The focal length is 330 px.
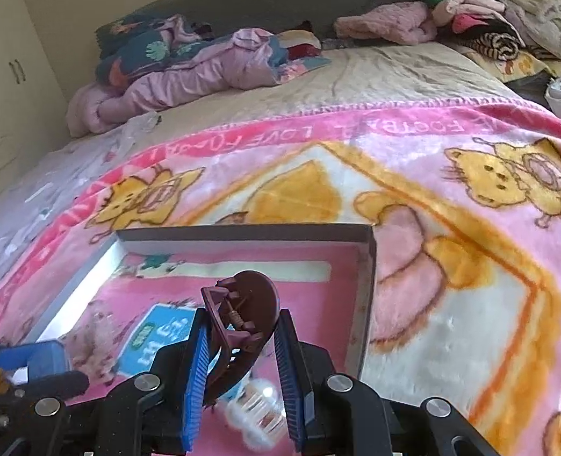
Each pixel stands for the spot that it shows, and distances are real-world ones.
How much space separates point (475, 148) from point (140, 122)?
3.404 feet

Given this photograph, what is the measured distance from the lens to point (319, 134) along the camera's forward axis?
1.838ft

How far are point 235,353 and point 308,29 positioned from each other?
75.32 inches

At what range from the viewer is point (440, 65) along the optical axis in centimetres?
85.2

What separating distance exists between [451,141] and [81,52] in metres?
2.757

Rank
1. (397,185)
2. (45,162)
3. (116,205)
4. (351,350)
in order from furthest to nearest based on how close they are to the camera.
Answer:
(45,162) > (116,205) > (397,185) > (351,350)

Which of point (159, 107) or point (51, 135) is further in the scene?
point (51, 135)

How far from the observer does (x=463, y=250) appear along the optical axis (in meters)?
0.268

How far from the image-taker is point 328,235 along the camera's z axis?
0.952 feet

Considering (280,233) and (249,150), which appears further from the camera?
(249,150)

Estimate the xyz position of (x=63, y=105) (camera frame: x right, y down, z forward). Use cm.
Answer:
(-188.2, -112.0, 230.9)

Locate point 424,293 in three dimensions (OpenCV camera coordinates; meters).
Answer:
(0.118, 0.052, 0.246)

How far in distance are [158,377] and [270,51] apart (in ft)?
3.769

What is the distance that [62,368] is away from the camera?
177mm

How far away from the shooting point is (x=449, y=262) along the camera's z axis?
26.4cm

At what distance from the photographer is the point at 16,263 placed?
0.463 metres

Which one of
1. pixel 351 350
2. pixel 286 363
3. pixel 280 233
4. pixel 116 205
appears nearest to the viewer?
pixel 286 363

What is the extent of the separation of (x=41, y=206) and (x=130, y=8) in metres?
1.936

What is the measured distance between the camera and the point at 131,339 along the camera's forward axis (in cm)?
26.7

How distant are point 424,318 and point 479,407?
0.278 feet

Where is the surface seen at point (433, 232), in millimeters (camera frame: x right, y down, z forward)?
(150, 3, 298)

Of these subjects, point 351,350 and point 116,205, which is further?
point 116,205

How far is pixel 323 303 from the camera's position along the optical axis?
26.3cm
